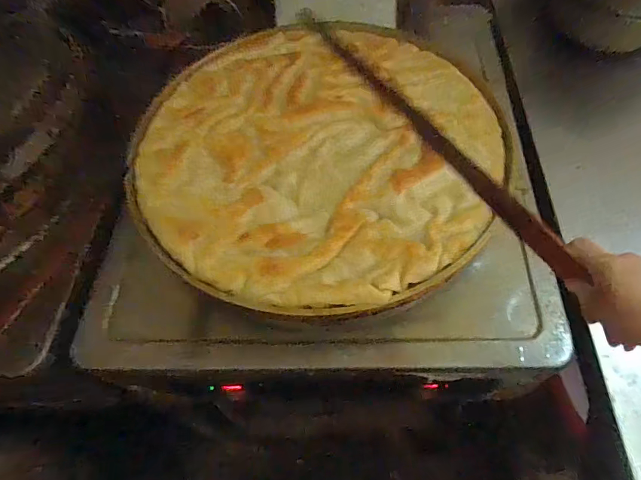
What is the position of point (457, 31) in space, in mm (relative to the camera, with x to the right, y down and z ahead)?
(270, -411, 818)

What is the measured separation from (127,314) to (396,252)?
40.8 cm

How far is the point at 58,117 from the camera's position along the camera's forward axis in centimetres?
64.5

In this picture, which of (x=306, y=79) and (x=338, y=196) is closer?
(x=338, y=196)

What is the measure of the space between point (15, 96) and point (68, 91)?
0.083 m

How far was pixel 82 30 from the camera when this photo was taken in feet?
2.206

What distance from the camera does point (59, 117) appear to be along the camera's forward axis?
647 millimetres

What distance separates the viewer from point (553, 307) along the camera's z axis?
0.539 metres

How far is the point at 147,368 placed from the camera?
0.661 metres

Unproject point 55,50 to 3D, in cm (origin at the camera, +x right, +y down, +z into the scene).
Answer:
(-36.7, -26.6, 63.8)

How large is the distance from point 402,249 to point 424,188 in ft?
0.322

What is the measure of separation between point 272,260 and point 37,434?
35.5 cm

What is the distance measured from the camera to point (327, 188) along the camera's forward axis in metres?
0.592

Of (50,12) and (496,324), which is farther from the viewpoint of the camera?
(50,12)

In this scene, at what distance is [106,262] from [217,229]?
0.645 ft

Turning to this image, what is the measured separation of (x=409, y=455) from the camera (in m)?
0.585

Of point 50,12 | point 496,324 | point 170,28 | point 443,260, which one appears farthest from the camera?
point 170,28

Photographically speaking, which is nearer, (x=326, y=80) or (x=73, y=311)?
(x=73, y=311)

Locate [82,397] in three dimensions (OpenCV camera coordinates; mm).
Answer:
(-314, 210, 604)

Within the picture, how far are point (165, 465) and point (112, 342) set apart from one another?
19.9cm

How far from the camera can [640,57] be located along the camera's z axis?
74.7 cm

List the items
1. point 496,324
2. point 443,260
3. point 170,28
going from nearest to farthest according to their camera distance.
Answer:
point 443,260 < point 496,324 < point 170,28

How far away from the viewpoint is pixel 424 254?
519 mm
